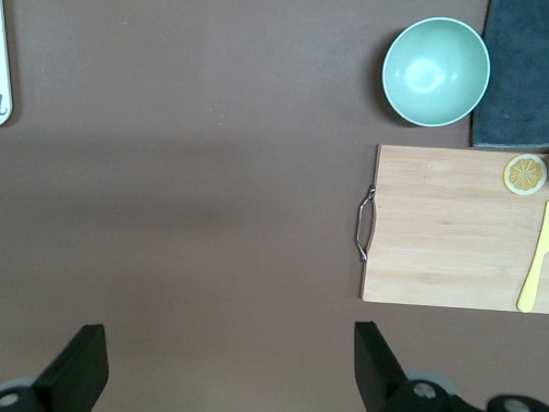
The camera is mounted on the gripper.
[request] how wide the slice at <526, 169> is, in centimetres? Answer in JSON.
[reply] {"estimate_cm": 6.0}
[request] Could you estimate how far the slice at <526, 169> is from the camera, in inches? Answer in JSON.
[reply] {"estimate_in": 22.9}
